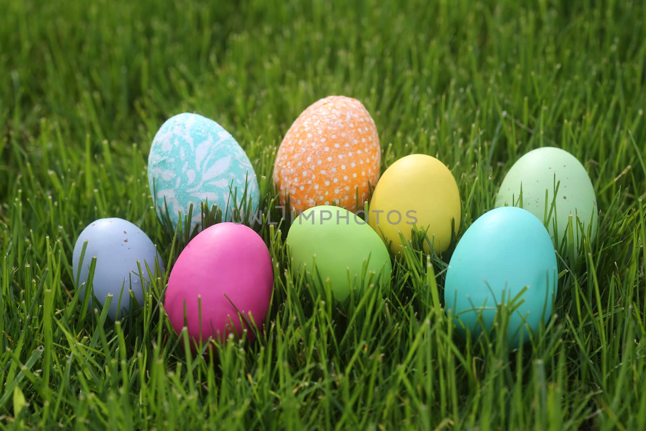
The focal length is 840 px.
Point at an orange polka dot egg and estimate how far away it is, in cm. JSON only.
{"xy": [329, 156], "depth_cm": 37.1}
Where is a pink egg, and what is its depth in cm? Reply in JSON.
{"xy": [219, 281], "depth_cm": 32.8}
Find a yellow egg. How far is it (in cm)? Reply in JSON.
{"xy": [416, 202], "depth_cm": 35.3}
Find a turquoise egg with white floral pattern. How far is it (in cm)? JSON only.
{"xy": [200, 169], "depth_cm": 37.2}
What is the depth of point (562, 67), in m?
0.491
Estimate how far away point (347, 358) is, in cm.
32.7
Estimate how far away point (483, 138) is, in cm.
45.3
